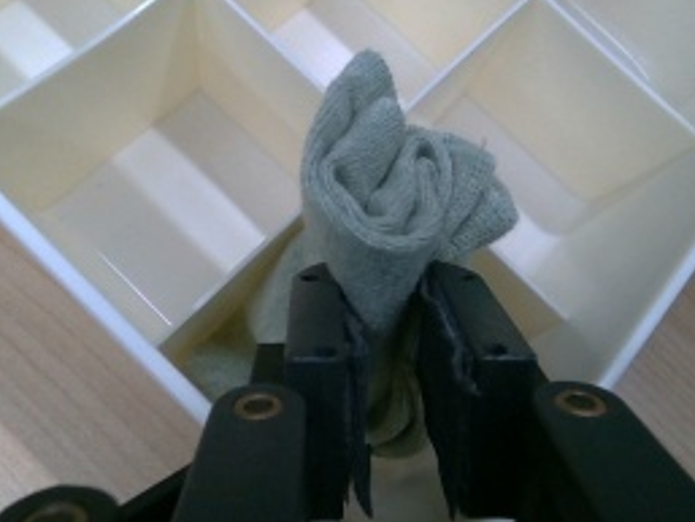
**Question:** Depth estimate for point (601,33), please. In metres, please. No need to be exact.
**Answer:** 0.21 m

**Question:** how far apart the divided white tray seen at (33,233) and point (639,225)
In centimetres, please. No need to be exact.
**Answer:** 12 cm

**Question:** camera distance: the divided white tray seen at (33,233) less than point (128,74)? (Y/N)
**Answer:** Y

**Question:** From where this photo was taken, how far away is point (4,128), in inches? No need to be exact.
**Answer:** 5 in

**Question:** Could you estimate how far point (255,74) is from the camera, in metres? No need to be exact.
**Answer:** 0.15 m

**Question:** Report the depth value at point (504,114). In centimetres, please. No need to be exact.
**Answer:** 19 cm

